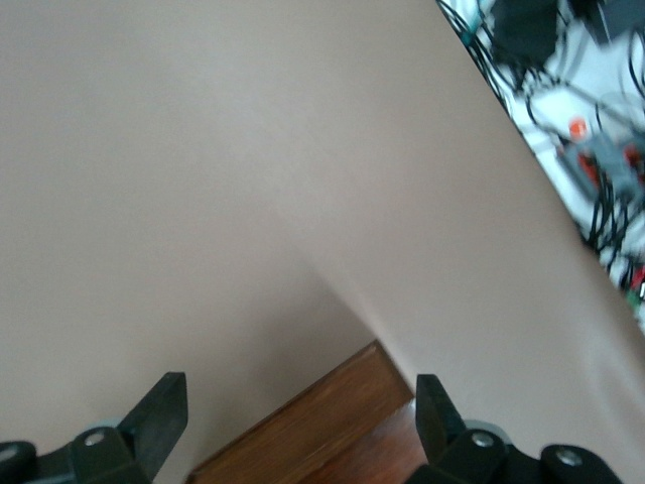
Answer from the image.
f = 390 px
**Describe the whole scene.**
Smooth beige surfaces fill most of the view, with a brown wood-grained object at the bottom between two black gripper jaws. In the upper right corner, past a diagonal edge, there is a tangle of black cables with dark and grey equipment and a few red or orange parts on a pale surface.

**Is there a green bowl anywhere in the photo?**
No, there is no green bowl in view.

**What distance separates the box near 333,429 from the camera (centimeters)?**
42 centimetres.

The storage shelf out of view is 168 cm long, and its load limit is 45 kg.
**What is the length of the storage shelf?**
The storage shelf is 168 cm long.

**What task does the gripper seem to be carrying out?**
It seems to be reaching for a brown wooden object.

